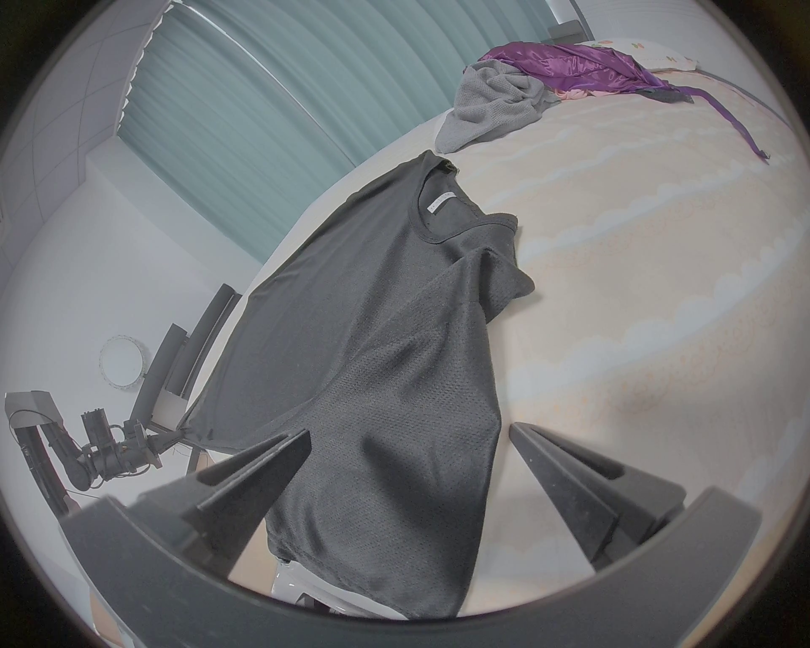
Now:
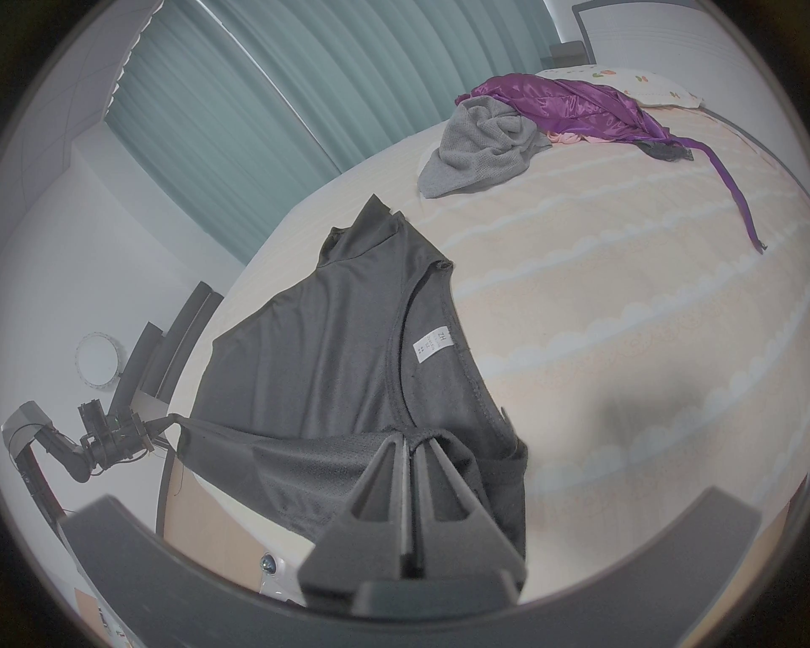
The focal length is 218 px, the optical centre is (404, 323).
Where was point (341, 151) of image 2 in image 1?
[354, 146]
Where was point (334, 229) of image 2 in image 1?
[353, 194]
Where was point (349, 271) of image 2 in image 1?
[373, 218]
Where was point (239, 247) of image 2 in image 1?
[258, 249]
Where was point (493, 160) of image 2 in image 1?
[507, 108]
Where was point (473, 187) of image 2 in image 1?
[490, 135]
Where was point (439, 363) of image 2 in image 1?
hidden
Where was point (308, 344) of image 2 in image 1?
[331, 284]
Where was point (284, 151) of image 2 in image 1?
[298, 150]
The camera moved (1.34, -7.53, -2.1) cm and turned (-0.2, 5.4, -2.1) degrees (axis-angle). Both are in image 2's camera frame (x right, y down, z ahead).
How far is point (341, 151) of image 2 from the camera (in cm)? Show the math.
Match in image 1: (354, 146)
Lens distortion: too large to triangulate
Estimated depth ≈ 122.6 cm
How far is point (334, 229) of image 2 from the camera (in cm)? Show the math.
Match in image 1: (353, 194)
Lens distortion: too large to triangulate
Estimated depth ≈ 37.2 cm
